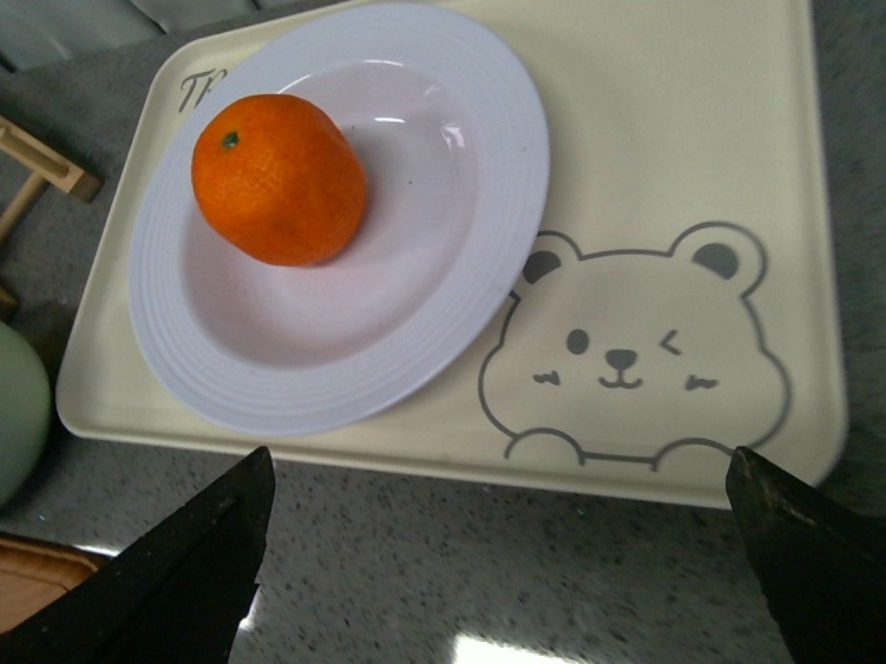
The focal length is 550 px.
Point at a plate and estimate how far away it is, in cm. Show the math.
Pixel: (272, 352)
Endpoints: (168, 390), (508, 50)
Size in the image = √((508 − 168)² + (390 − 50)²) = 481 px
True size ≈ 22.0 cm
Distance from the camera = focal length × true size / size in the image = 550 × 22.0 / 481 = 25.2 cm
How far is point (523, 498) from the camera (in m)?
0.22
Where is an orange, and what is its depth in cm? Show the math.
Pixel: (278, 179)
Endpoints: (224, 237), (336, 126)
Size in the image = √((336 − 224)² + (237 − 126)²) = 158 px
True size ≈ 6.9 cm
Distance from the camera = focal length × true size / size in the image = 550 × 6.9 / 158 = 24.0 cm
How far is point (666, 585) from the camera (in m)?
0.19
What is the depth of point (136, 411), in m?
0.30
